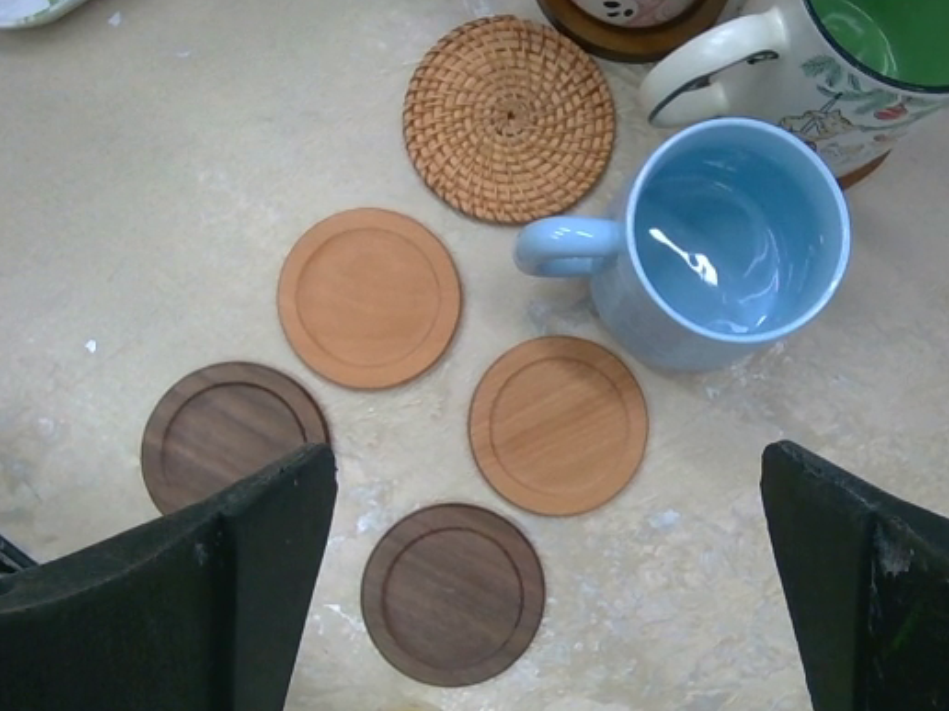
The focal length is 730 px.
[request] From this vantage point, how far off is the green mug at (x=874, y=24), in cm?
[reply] It's about 35.9 centimetres away.
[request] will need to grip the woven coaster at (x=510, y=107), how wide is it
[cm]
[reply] Close to 10.7 centimetres.
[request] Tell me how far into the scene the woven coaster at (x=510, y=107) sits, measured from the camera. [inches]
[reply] It's about 14.5 inches away.
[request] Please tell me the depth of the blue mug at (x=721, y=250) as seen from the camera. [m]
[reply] 0.366 metres.
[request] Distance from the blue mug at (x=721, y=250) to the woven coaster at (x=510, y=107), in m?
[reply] Estimated: 0.130 metres.
